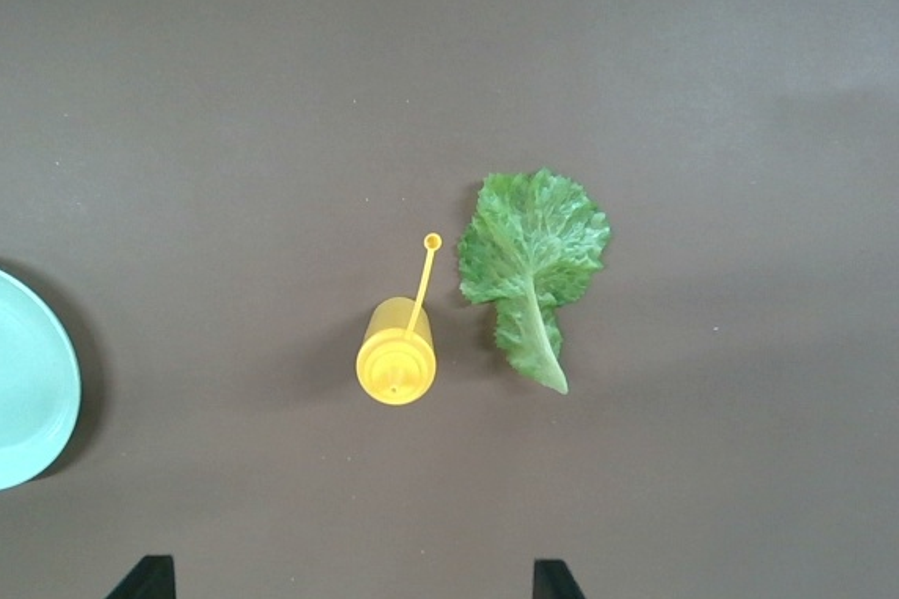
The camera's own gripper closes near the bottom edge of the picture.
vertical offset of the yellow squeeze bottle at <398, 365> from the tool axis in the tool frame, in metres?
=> 0.030 metres up
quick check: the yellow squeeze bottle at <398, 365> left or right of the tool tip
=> Right
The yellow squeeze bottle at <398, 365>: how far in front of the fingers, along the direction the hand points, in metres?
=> About 0.191 metres
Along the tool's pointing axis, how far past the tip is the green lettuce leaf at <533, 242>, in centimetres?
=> About 31.6 centimetres
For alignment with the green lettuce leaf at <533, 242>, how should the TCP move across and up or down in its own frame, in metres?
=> 0.116 metres to the right, then 0.107 metres up
